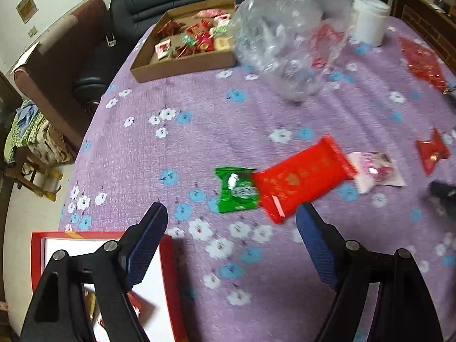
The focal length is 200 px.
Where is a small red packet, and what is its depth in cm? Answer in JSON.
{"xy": [303, 177], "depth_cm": 19.7}
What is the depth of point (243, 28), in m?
0.247
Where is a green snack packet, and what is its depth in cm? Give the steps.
Position in the image: (240, 195)
Edges: (235, 167), (239, 210)
Size in pixels = √((239 - 235)² + (210 - 167)²) = 43 px
True size ≈ 4.5 cm
Depth = focal length · true size / size in pixels = 200 · 4.5 / 43 = 20.9 cm
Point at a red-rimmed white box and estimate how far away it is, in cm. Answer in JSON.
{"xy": [158, 289], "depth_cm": 16.0}
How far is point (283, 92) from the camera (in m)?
0.257
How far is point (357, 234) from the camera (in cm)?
16.9
